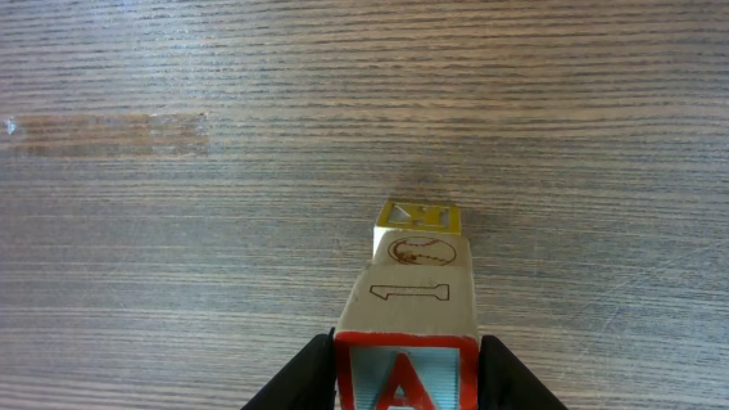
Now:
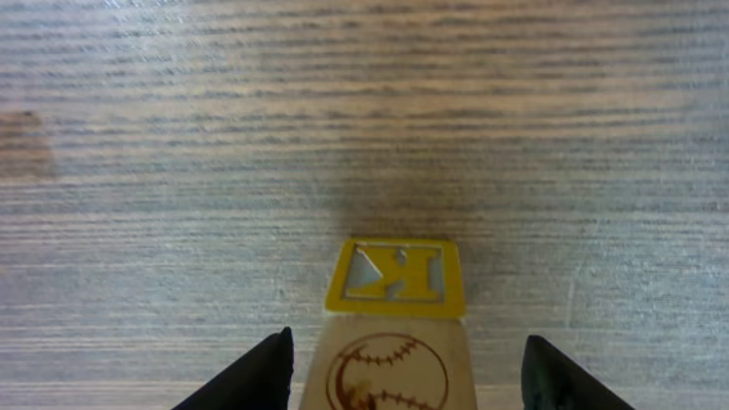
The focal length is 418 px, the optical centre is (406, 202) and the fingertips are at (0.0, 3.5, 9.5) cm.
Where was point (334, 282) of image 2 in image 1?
[380, 217]
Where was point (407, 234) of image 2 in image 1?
[424, 200]
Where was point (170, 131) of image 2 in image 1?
[282, 127]
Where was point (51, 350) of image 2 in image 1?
[171, 282]
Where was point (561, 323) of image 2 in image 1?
[531, 272]
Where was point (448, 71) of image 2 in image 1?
[452, 94]
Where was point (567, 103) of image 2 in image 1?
[524, 115]
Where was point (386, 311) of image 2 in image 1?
[410, 227]
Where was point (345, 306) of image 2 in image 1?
[389, 225]
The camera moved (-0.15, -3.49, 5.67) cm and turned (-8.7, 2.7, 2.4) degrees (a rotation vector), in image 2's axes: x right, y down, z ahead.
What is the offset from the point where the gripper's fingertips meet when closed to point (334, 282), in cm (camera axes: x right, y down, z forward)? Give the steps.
In image 1: (380, 217)
Lens distortion: small
With the camera's turn undone = (380, 217) rotated by (8.7, -2.7, -2.4) degrees = (359, 155)
Shift in y = 155 - 282 = -127 px
Pixels from centre = 155 - 202 = -47 px
Depth = (focal length * move down - pixels from centre * move ahead) / shift = (418 * (-3.49) - (-47) * 5.67) / (-127) = (-1458.82 - (-266.49)) / (-127) = -1192.33 / (-127) = 9.4 cm
Right of the camera = (x - centre x) * depth / focal length = (334 - 406) * 9.4 / 418 = -1.6 cm
Down from the camera = (y - centre y) * depth / focal length = (282 - 202) * 9.4 / 418 = 1.8 cm
Offset = (right, down, depth) - fingertips = (-1.6, 1.8, 9.4) - (0.0, 3.5, 9.5) = (-1.6, -1.7, -0.1) cm
Is that point where the fingertips would close? maybe
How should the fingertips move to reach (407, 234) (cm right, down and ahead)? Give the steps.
In image 1: (424, 200)
Lens distortion: small
With the camera's turn undone = (424, 200) rotated by (8.7, -2.7, -2.4) degrees = (403, 136)
Shift in y = 136 - 234 = -98 px
Pixels from centre = 136 - 202 = -66 px
Depth = (focal length * move down - pixels from centre * move ahead) / shift = (418 * (-3.49) - (-66) * 5.67) / (-98) = (-1458.82 - (-374.22)) / (-98) = -1084.6 / (-98) = 11.1 cm
Right of the camera = (x - centre x) * depth / focal length = (407 - 406) * 11.1 / 418 = 0.0 cm
Down from the camera = (y - centre y) * depth / focal length = (234 - 202) * 11.1 / 418 = 0.8 cm
Offset = (right, down, depth) - fingertips = (0.0, 0.8, 11.1) - (0.0, 3.5, 9.5) = (0.0, -2.7, 1.6) cm
Is that point where the fingertips would close? no
